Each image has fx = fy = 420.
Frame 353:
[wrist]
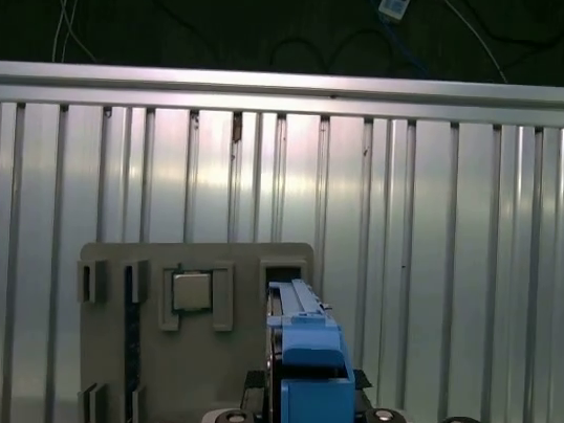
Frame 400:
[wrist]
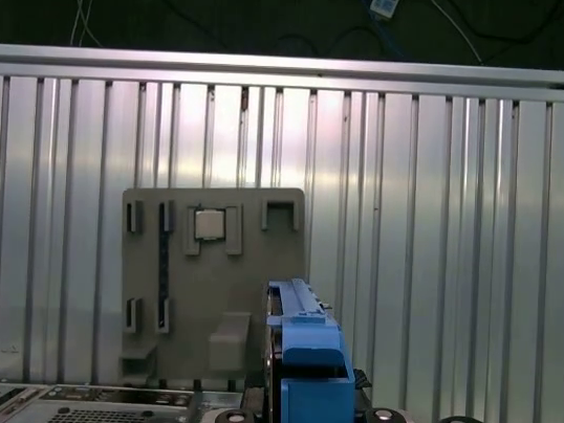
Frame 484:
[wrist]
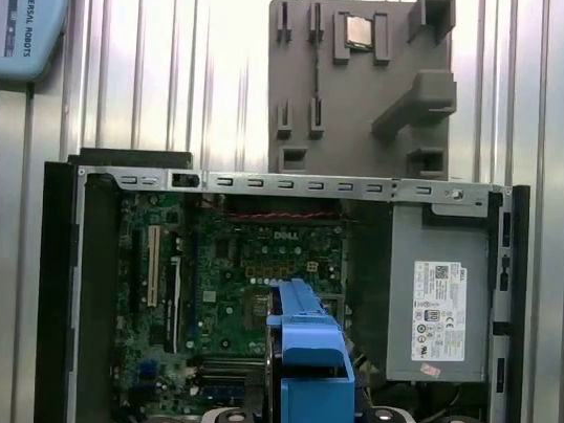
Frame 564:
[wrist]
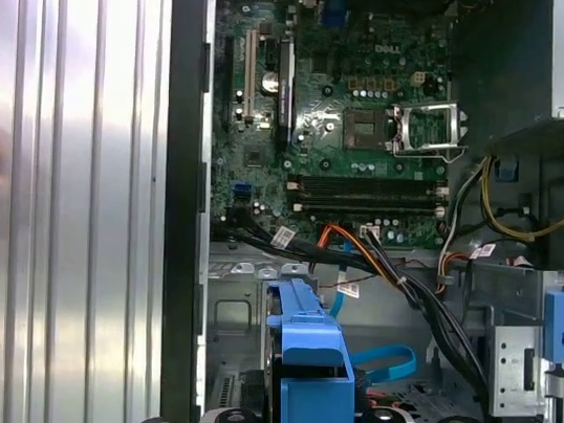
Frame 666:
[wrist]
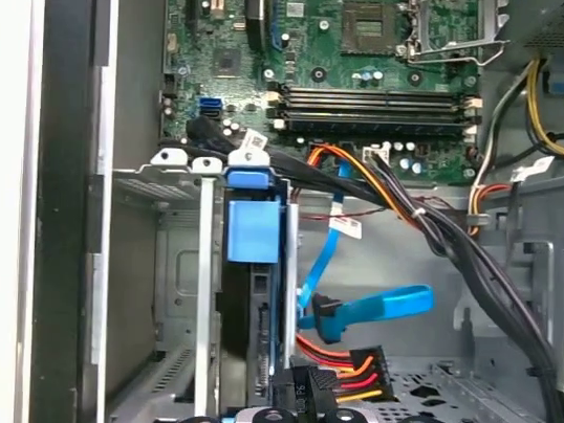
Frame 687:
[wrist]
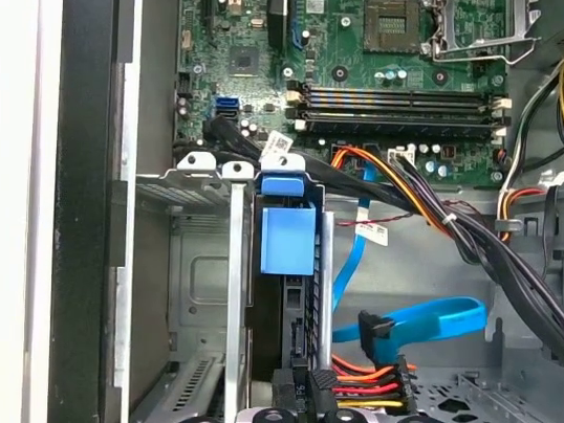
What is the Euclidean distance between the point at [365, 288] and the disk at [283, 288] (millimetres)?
167 millimeters

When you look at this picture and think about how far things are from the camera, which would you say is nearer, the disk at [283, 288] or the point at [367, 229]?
the disk at [283, 288]

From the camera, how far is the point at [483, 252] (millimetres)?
245 millimeters

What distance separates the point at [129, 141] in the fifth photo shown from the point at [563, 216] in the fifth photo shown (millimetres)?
243 millimeters

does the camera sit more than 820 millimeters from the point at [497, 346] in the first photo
no

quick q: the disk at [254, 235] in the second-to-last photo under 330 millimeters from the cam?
yes

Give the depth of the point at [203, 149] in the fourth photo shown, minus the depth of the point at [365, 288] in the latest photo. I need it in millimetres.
-59 millimeters

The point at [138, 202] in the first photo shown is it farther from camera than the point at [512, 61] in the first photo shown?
no

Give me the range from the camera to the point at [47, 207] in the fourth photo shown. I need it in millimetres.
418 millimeters

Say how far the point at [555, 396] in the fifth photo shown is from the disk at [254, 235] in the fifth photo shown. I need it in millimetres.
162 millimeters

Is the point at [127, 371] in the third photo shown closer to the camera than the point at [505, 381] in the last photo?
no

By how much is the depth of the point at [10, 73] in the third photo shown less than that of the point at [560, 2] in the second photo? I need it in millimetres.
959 millimeters

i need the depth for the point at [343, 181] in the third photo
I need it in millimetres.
308 millimeters

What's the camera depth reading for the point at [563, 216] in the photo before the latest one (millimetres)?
227 millimeters

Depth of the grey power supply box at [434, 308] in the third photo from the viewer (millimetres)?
323 millimeters

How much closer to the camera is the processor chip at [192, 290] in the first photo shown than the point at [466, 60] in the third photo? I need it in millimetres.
149 millimeters

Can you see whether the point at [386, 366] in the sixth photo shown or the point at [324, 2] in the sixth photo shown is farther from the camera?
the point at [324, 2] in the sixth photo shown

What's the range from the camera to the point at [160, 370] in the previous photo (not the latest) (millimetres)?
254 millimeters

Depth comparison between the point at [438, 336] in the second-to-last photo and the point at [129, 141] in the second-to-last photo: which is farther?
the point at [438, 336] in the second-to-last photo

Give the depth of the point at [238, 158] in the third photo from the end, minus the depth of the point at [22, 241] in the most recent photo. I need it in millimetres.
96 millimeters

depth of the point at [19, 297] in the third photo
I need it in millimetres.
455 millimeters

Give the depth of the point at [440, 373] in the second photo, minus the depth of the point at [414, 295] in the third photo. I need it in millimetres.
156 millimeters

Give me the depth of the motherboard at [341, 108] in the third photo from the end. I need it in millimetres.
425 millimeters

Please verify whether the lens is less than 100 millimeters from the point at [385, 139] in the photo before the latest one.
no

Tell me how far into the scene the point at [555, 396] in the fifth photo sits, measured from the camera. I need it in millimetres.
193 millimeters

